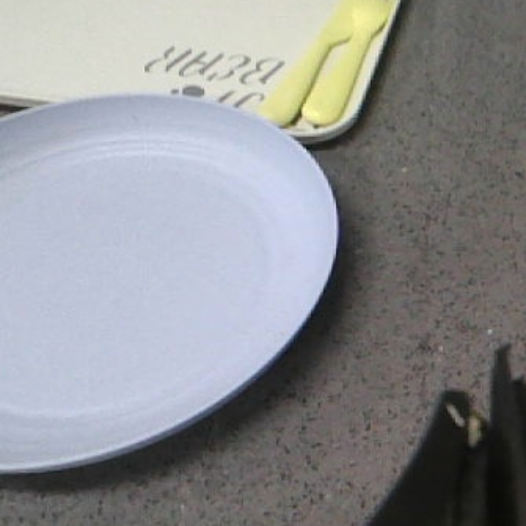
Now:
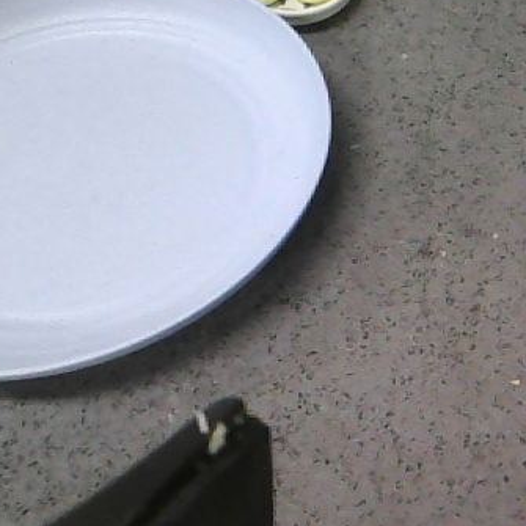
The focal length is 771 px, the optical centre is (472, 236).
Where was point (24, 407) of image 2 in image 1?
[44, 499]
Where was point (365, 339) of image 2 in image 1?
[367, 431]
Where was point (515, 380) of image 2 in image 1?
hidden
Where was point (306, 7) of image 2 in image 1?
[316, 128]
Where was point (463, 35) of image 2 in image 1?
[459, 150]
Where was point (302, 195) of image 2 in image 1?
[310, 295]
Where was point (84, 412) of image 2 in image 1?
[100, 503]
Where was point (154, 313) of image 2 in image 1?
[170, 407]
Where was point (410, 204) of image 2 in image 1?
[410, 303]
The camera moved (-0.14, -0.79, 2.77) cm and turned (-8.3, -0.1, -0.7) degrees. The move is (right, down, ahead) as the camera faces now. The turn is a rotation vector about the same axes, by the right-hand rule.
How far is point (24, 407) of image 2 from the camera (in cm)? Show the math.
Same point in image 1: (44, 499)
Lens distortion: small
With the camera's turn undone = (44, 499) rotated by (8.3, 0.1, 0.7) degrees = (59, 374)
Parallax in x = 59 − 24 = 35 px
Pixels from centre = 59 − 472 = -413 px
Depth = (focal length × move right − pixels from centre × move ahead) ÷ parallax = (771 × (-0.14) − (-413) × 2.77) ÷ 35 = (-107.94 − (-1144.01)) ÷ 35 = 1036.07 ÷ 35 = 29.6 cm
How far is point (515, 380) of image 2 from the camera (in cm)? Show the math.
Same point in image 1: hidden, so can't triangulate
Depth by eye ≈ 30.9 cm
